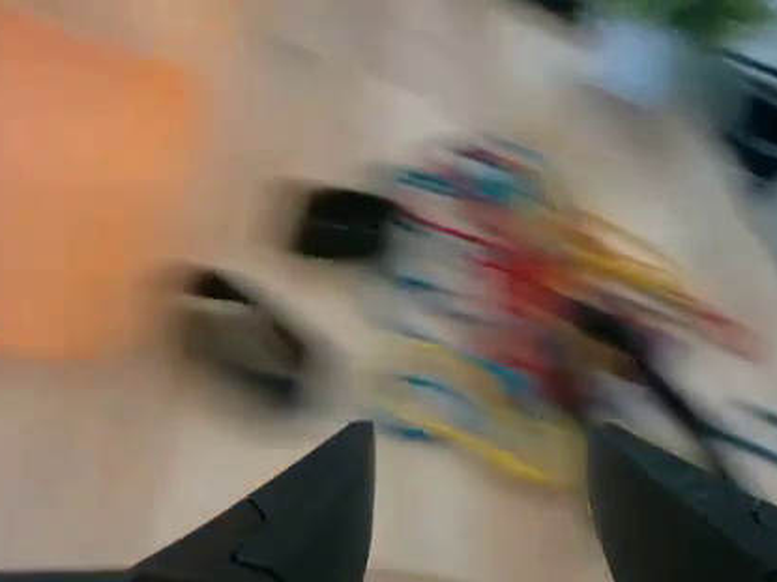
The lateral move that lines the hand up with the orange translucent bin at (8,130) is 6.1 inches to the left.
The TCP, moving up or down in the tool frame to center on the orange translucent bin at (8,130), needs to go 2.1 inches up.
